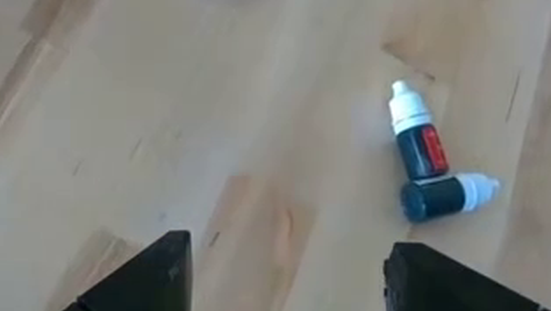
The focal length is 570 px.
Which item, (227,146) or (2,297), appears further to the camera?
(227,146)

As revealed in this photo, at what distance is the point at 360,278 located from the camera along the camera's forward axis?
253 mm

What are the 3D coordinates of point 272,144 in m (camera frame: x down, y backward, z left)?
(-0.005, -0.260, 0.002)

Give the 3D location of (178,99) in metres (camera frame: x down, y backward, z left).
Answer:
(-0.025, -0.254, 0.044)

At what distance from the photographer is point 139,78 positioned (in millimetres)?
251

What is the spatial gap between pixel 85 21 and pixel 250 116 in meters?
0.086

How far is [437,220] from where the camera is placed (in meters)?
0.274

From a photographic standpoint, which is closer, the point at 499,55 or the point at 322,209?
the point at 322,209

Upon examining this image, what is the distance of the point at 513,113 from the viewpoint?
0.307 m

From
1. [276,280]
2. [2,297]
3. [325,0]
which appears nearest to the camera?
[2,297]

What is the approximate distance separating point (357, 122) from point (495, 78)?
0.292 ft

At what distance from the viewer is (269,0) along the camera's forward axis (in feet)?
0.931

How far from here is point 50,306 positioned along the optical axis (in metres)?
0.212

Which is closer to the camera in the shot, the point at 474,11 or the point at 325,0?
the point at 325,0

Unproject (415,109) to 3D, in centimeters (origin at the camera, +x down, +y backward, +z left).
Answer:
(-2.1, -27.0, -6.5)

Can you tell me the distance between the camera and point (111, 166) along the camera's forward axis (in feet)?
0.773

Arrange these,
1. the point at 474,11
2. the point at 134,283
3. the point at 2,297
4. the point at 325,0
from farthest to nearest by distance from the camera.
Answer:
the point at 474,11 > the point at 325,0 > the point at 2,297 > the point at 134,283

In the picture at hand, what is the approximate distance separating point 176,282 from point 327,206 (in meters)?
0.179

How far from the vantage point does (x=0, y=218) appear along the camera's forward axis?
0.216 m

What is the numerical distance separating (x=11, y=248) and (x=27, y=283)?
0.015 m

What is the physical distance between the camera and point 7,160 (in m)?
0.224

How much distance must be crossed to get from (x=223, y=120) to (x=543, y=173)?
16.9 cm

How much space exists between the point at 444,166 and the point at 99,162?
0.154 m
